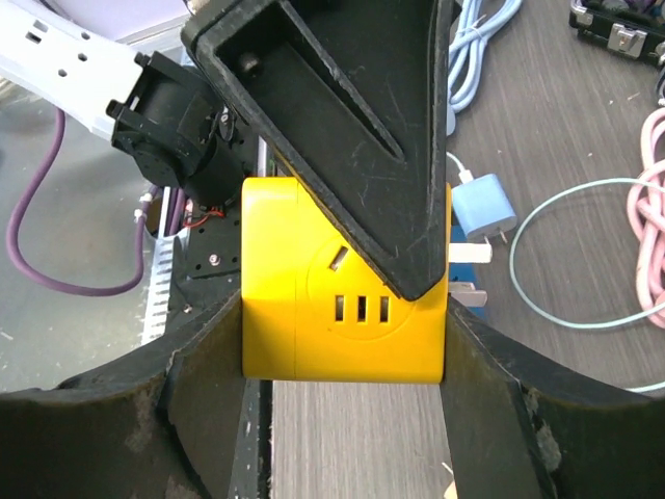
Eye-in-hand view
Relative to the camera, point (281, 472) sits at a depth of 14 in.
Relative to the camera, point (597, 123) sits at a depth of 15 in.
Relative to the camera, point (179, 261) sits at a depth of 18 in.
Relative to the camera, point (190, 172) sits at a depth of 15 in.
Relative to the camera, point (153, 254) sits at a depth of 19 in.
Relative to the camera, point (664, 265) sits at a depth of 12 in.
